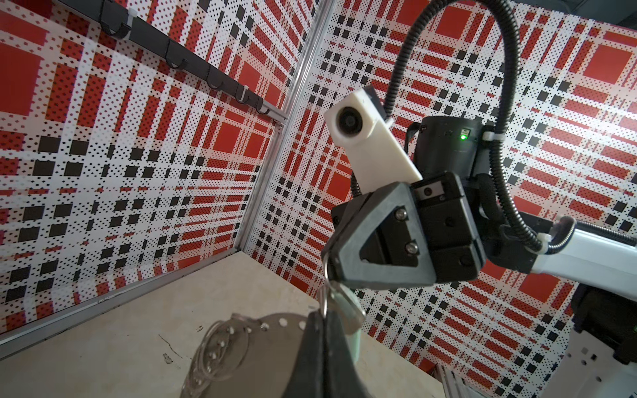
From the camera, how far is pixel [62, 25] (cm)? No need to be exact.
27 cm
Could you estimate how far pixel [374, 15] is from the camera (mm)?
670 mm
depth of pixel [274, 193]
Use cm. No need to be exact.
80 cm
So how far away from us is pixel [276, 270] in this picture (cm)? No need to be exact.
81 cm
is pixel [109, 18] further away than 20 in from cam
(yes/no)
no
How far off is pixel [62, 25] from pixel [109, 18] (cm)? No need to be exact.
6 cm
